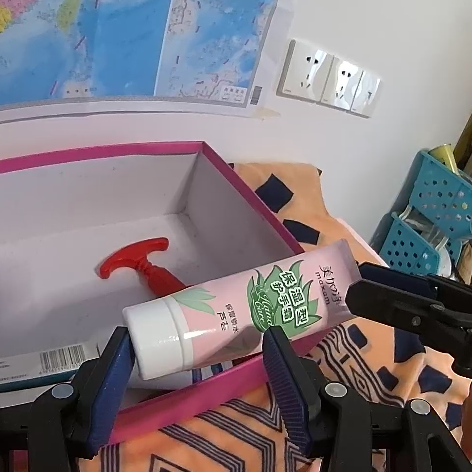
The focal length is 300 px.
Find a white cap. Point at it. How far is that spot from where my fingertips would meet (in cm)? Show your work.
Where the fingertips would meet: at (199, 334), depth: about 13.1 cm
White cap: at (156, 338), depth: about 10.9 cm
Ahead = object depth - fingertip depth = 10.9 - 13.1 = -2.2 cm
Right of the fingertips: about -1.6 cm
Down from the fingertips: about -0.4 cm
Straight-line distance = sqrt(ahead^2 + right^2 + down^2) = sqrt((-2.2)^2 + (-1.6)^2 + (-0.4)^2) = 2.7 cm
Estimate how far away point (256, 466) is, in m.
0.193
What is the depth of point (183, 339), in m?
0.113
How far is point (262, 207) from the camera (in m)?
0.256
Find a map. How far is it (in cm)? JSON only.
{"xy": [148, 26], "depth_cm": 24.3}
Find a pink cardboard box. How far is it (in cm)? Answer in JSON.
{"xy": [13, 239], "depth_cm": 28.9}
